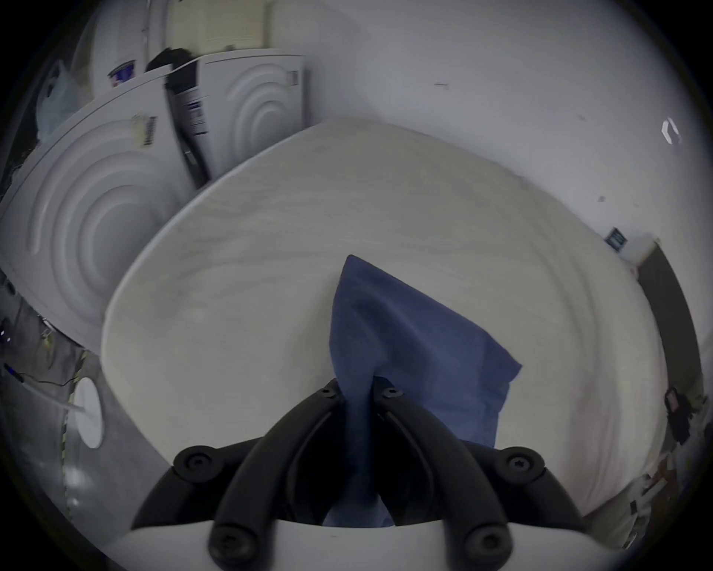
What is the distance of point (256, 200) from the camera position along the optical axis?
36.2cm

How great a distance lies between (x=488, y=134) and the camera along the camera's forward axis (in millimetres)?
651

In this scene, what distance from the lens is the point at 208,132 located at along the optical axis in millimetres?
399

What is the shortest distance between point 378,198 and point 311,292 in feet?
0.784

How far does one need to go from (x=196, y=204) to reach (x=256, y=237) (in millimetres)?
245

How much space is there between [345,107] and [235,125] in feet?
2.000

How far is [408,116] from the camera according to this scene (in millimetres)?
742

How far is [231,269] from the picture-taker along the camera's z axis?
274mm

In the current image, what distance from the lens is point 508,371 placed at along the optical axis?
209mm

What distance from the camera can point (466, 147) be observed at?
74.6 centimetres

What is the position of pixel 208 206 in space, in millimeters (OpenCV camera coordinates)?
(-315, -169, 360)

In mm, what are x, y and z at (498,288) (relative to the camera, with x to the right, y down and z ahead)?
(223, 3, 288)

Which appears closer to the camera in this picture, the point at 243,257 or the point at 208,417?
the point at 208,417

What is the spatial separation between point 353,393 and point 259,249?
267 mm

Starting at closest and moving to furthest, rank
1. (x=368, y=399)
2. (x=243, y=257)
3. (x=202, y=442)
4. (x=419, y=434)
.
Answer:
(x=419, y=434) → (x=368, y=399) → (x=202, y=442) → (x=243, y=257)

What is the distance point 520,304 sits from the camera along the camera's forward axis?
0.274 m

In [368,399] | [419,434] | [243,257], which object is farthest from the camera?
[243,257]

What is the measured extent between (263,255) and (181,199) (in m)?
0.418

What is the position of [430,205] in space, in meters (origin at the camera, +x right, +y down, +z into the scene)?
(0.147, -0.161, 0.389)

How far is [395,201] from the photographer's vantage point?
0.383 meters

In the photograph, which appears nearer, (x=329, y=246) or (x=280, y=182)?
(x=329, y=246)

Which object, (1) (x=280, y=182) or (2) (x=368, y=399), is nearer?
(2) (x=368, y=399)

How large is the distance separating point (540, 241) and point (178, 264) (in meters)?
0.761
